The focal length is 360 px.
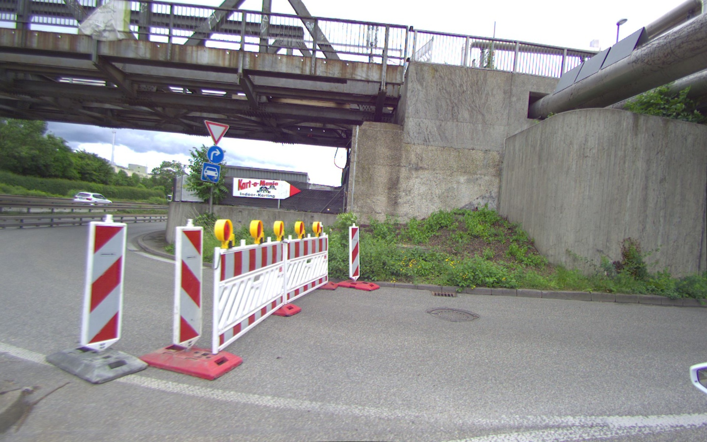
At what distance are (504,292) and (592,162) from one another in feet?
14.2

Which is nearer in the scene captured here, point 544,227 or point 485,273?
point 485,273

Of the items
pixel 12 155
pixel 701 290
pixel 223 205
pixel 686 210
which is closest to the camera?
pixel 701 290

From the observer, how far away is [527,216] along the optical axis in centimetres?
1070

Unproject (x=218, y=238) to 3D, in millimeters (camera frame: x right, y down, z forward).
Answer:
(-4205, 421, 11091)

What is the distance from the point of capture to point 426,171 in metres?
12.9

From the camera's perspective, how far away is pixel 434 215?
11457 mm

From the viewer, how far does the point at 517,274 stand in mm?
7865

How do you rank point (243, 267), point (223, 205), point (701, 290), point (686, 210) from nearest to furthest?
point (243, 267) < point (701, 290) < point (686, 210) < point (223, 205)

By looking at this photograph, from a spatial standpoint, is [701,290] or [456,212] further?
[456,212]

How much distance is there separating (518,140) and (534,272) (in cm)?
535

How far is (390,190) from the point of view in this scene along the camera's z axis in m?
12.8

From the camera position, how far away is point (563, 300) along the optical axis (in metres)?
7.10

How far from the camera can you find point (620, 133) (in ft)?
29.8

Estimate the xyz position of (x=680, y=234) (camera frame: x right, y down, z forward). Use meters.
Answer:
(8.33, 0.26, 9.32)

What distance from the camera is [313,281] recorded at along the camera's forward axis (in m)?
6.87

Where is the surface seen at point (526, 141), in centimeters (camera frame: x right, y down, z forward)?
(522, -243, 1110)

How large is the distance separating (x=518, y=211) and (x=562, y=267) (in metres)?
3.72

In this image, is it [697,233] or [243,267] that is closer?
[243,267]

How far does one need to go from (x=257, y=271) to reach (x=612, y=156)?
911 cm

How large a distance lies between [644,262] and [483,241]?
382 cm

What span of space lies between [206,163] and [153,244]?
3.79 m

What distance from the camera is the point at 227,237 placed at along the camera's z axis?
40.9 feet
